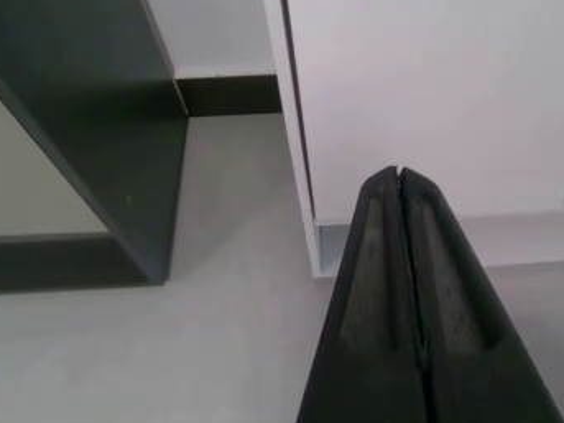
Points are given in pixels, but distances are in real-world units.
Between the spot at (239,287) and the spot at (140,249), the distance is 12 cm.
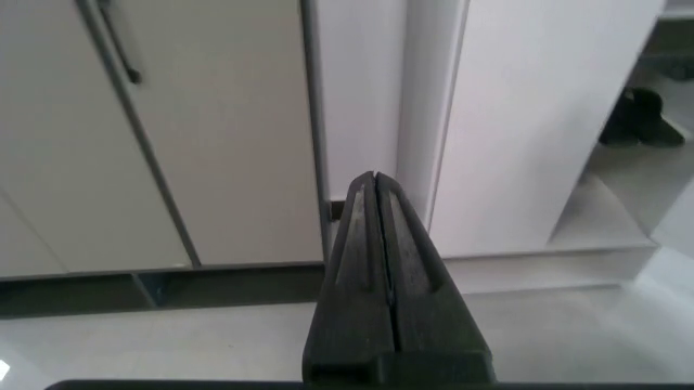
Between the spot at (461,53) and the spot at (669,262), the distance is 80 cm.
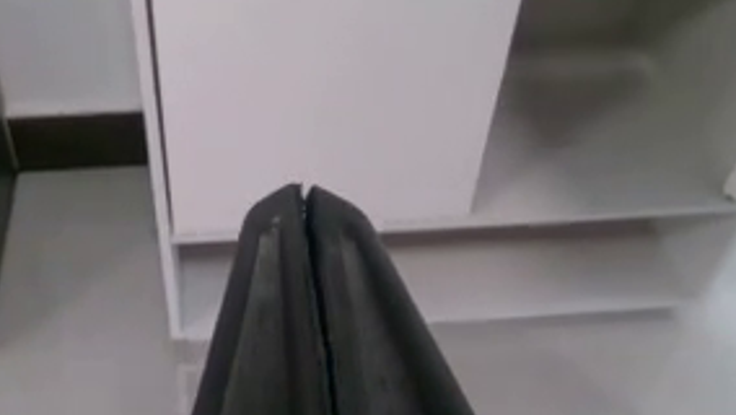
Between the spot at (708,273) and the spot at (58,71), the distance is 64 cm.
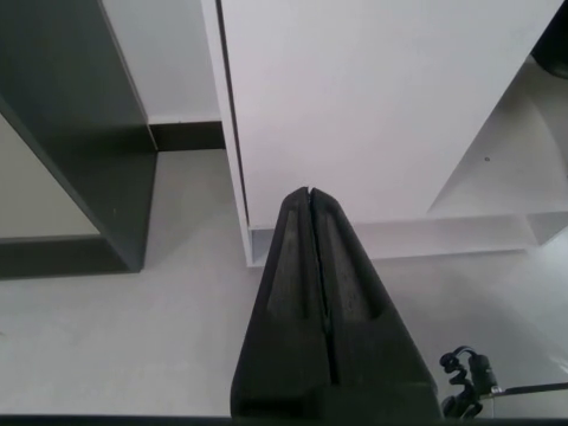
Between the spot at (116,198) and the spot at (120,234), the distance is 5 cm.
